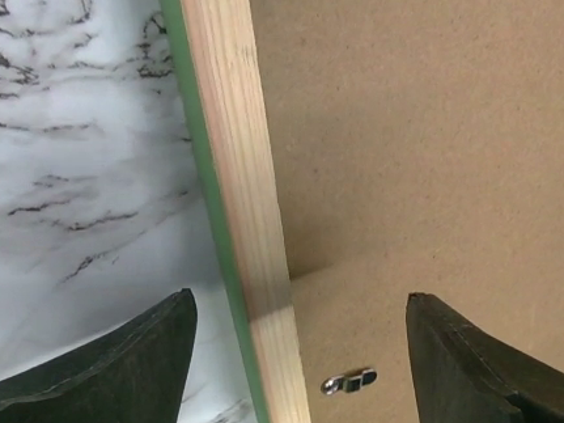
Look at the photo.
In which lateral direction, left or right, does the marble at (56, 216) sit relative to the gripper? The answer is left.
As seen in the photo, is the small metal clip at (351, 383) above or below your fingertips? In the photo, the small metal clip at (351, 383) is below the fingertips.
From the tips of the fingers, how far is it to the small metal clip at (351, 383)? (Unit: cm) roughly 6.4 centimetres
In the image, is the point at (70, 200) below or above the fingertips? The point at (70, 200) appears above the fingertips in the image.
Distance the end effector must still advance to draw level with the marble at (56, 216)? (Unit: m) Still 0.006 metres.
